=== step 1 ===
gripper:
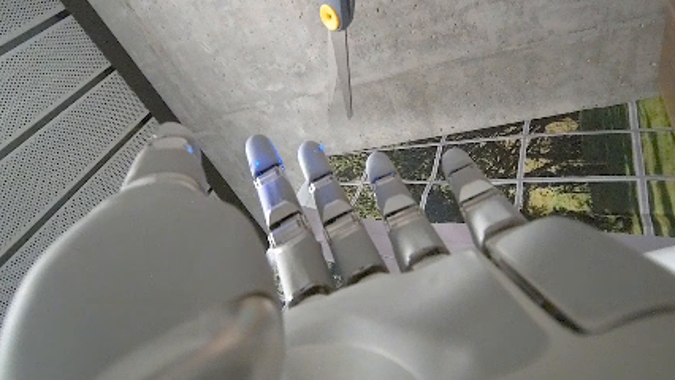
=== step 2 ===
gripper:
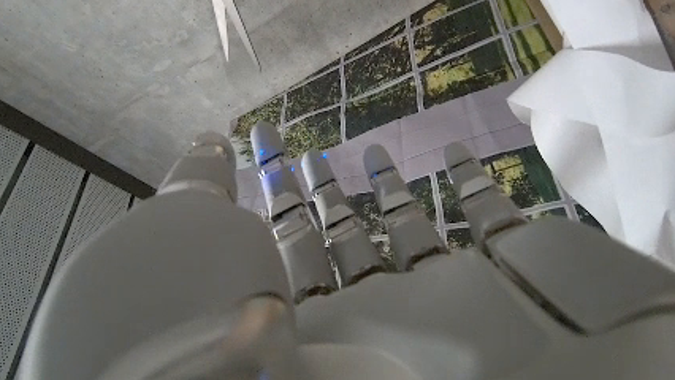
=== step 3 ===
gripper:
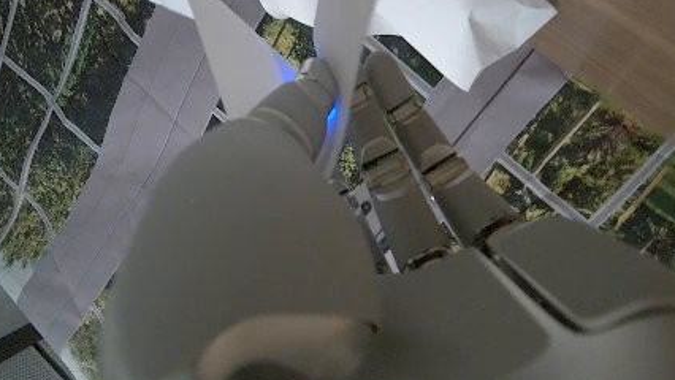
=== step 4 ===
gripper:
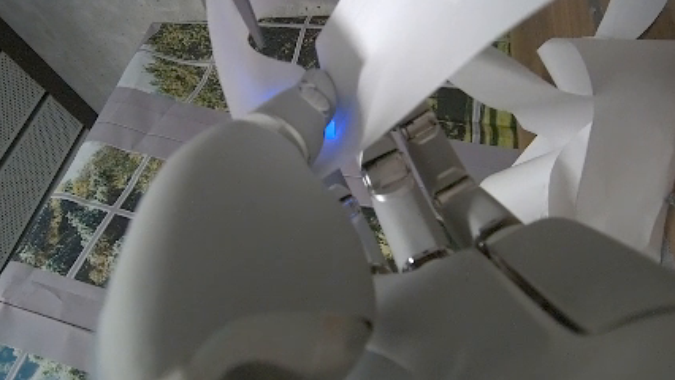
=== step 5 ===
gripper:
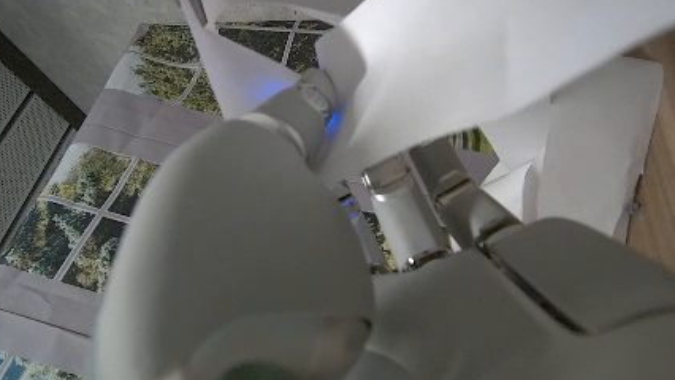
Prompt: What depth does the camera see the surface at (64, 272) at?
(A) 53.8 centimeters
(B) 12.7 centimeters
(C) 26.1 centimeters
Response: (A)

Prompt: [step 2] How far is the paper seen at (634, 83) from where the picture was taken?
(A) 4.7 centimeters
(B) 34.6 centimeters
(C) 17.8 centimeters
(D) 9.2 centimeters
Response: (B)

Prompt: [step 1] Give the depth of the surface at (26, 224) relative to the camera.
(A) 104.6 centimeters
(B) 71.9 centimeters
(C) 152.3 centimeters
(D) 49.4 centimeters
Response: (A)

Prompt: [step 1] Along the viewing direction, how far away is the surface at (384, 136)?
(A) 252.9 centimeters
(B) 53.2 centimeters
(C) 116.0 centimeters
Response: (C)

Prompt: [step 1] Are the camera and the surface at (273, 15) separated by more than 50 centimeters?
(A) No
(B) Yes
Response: (B)

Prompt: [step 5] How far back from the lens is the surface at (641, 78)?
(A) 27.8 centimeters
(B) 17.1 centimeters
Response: (A)

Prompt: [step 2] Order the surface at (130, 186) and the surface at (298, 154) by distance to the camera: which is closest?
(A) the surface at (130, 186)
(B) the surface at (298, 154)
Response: (B)

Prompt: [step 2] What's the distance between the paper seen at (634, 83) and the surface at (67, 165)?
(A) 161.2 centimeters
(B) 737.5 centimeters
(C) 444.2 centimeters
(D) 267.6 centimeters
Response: (A)

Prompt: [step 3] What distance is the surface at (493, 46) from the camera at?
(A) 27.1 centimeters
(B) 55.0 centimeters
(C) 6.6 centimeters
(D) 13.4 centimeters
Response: (A)

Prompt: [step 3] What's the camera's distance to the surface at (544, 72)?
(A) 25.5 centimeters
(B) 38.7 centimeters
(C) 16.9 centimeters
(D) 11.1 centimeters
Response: (B)

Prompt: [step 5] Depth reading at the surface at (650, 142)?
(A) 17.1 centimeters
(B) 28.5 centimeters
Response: (B)

